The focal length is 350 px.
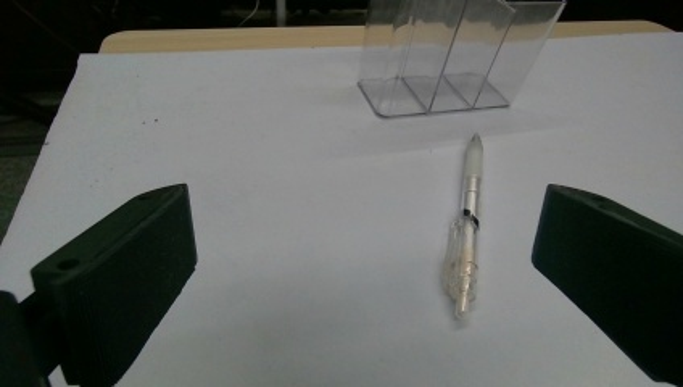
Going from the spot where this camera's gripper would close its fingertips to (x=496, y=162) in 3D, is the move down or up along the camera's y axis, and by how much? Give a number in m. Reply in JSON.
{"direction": "up", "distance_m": 0.024}

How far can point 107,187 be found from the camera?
20.3 cm

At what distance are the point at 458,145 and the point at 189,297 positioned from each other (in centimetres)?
20.2

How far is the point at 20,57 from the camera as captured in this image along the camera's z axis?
118.1 cm

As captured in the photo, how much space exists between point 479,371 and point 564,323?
0.054 metres

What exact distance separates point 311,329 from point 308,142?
0.132 metres

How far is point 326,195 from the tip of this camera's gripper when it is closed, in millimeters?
104

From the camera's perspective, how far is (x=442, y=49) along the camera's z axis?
0.244 meters

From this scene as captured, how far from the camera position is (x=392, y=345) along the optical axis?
0.156 metres

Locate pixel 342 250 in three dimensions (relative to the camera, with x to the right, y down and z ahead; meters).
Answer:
(0.000, 0.031, 0.188)

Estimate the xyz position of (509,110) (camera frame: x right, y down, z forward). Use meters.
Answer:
(0.141, -0.070, 0.293)

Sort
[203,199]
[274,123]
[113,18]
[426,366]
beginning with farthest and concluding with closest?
1. [113,18]
2. [274,123]
3. [203,199]
4. [426,366]

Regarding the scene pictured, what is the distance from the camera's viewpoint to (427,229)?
7.95 inches

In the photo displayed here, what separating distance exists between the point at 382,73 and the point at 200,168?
5.64 inches

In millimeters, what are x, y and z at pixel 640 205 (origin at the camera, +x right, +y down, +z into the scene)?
(197, 8, 228)

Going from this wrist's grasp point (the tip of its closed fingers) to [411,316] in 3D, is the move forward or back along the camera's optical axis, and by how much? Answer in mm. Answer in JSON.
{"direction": "forward", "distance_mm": 54}

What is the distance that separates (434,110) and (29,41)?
1.469m

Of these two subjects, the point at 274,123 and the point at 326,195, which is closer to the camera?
the point at 326,195

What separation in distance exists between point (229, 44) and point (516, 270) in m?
0.357

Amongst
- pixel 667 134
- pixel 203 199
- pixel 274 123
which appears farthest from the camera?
pixel 667 134

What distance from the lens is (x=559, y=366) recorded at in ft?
0.509

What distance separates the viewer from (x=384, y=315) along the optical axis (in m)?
0.165

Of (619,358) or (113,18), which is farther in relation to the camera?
(113,18)

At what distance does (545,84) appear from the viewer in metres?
0.326

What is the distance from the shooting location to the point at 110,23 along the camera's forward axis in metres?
1.399

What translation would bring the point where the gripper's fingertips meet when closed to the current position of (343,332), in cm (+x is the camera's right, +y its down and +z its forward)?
(-0.9, 6.1, 4.7)
